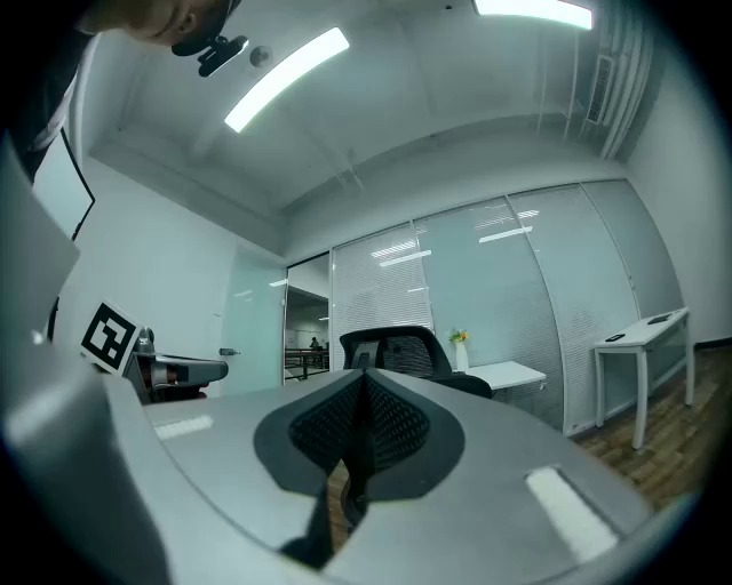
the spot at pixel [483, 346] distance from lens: 1.24 m.
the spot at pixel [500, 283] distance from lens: 1.28 m.
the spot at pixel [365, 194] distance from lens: 2.24 m.
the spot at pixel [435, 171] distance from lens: 1.84 m.
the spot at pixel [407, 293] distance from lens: 1.66 m.
